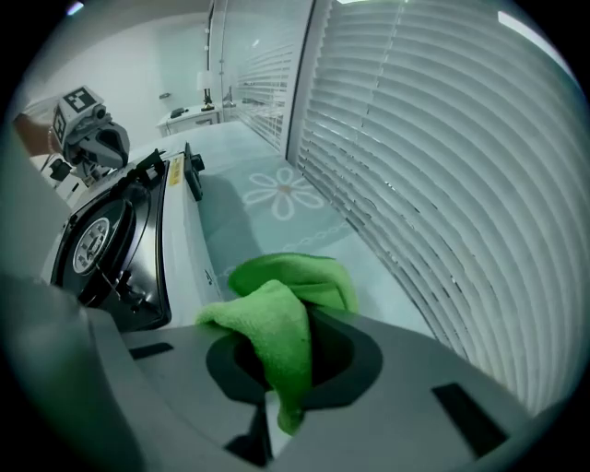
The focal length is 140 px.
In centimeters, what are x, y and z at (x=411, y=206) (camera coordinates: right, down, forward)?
(15.1, -4.0, 15.3)

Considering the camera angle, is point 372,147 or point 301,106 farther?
point 301,106

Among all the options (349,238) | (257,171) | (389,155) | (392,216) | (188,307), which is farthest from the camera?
(257,171)

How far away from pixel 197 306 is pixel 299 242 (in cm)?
14.9

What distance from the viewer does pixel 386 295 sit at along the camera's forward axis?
17.2 centimetres

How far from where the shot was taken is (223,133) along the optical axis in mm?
422

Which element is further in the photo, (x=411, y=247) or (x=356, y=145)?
(x=356, y=145)

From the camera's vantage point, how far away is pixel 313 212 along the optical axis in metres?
0.240

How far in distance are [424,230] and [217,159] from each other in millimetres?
449

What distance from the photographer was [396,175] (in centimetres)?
15.7

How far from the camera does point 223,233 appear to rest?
0.621 feet

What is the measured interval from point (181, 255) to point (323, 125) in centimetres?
30.5

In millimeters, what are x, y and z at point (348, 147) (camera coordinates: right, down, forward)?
(86, -152, 207)

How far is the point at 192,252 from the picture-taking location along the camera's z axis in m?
0.092

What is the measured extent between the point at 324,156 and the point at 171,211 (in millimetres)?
273

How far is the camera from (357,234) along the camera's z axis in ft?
0.751

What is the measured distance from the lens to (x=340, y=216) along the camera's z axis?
247 mm

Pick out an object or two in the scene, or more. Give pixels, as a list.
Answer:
- cloth (281, 324)
- stove (121, 244)
